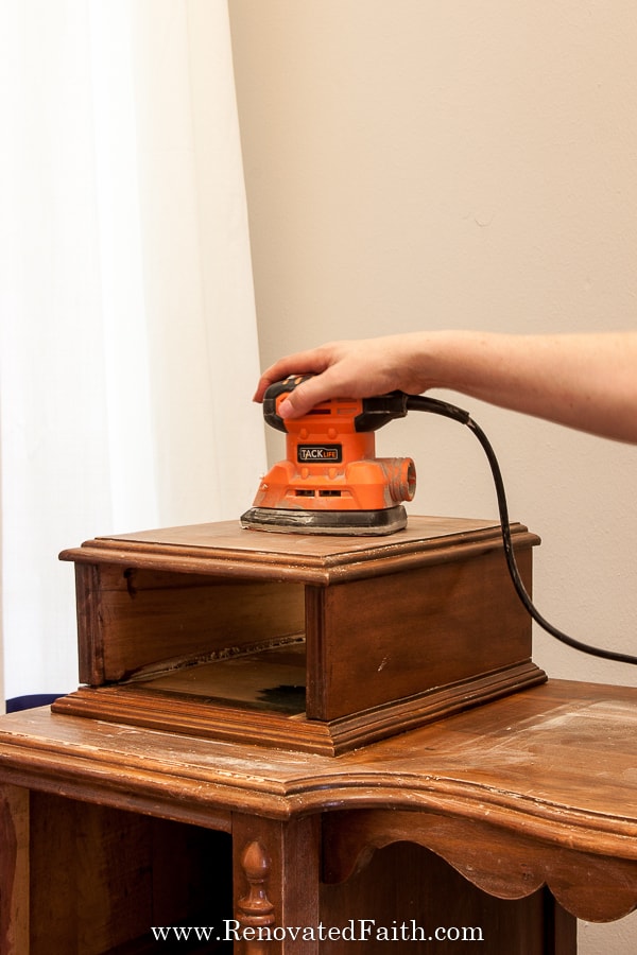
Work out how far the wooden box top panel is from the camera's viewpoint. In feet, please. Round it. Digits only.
5
